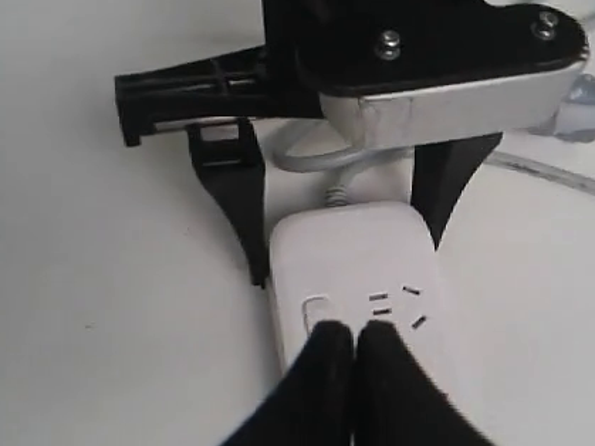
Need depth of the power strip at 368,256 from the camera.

0.301 m

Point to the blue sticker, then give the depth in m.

not in the image

